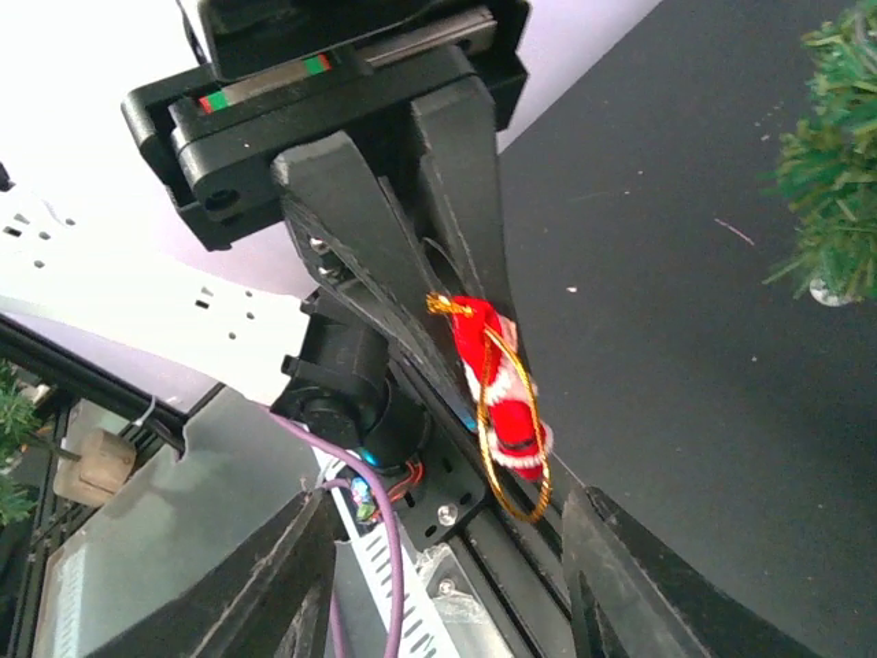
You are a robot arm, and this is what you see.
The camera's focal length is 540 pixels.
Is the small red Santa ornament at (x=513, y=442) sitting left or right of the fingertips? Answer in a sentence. In the photo, the small red Santa ornament at (x=513, y=442) is found to the right of the gripper.
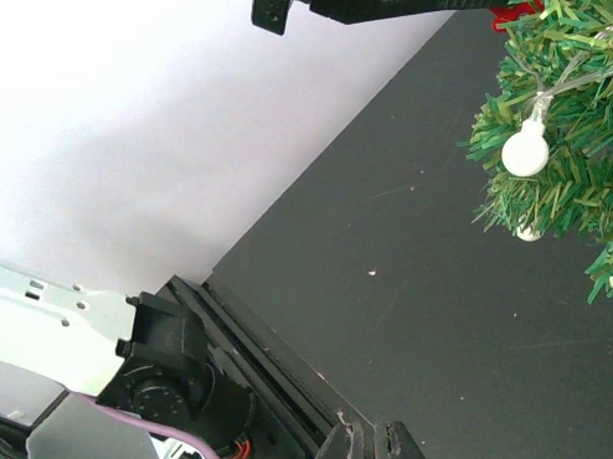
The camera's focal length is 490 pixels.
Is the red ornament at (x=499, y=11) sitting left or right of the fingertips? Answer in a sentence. In the photo, the red ornament at (x=499, y=11) is found to the right of the gripper.
